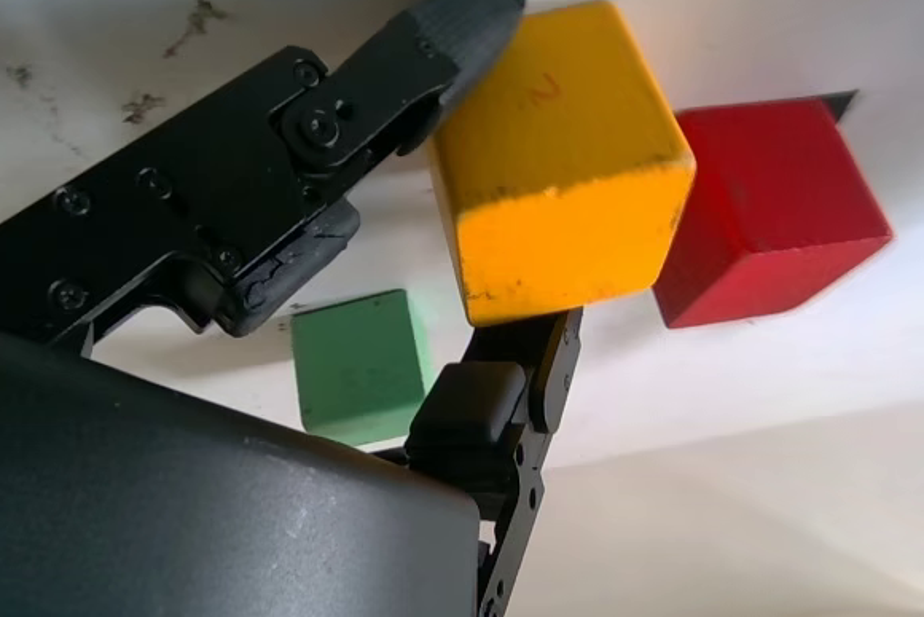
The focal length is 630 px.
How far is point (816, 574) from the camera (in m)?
0.65
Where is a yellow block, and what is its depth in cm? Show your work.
Pixel: (564, 160)
Endpoints: (437, 190), (678, 130)
Apparent size = √((678 - 437)² + (190 - 130)²) = 248 px
True size ≈ 4.8 cm
Depth = focal length × true size / apparent size = 630 × 4.8 / 248 = 12.2 cm
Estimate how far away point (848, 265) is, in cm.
17.8
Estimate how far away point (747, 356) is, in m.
0.43
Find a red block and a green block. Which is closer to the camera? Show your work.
Red block: pixel (784, 216), depth ≈ 16.7 cm
Green block: pixel (359, 351), depth ≈ 24.4 cm
Depths: 16.7 < 24.4
Answer: red block
